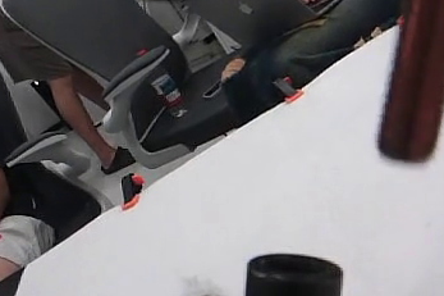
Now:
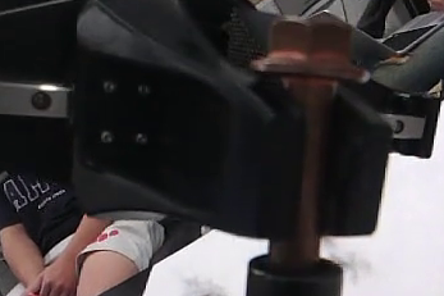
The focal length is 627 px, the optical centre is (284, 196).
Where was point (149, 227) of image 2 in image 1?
[36, 228]
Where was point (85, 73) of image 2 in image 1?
moved
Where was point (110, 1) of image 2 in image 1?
moved
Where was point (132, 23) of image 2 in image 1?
moved
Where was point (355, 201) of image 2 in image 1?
moved
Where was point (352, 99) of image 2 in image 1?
moved
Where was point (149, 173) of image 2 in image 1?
moved
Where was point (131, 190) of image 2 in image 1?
moved
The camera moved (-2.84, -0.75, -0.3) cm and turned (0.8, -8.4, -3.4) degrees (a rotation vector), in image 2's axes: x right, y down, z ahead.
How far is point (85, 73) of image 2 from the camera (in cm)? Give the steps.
In image 1: it moved, so can't triangulate
Depth ≈ 12.0 cm
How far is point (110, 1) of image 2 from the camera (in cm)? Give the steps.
In image 1: it moved, so can't triangulate
Depth ≈ 11.8 cm
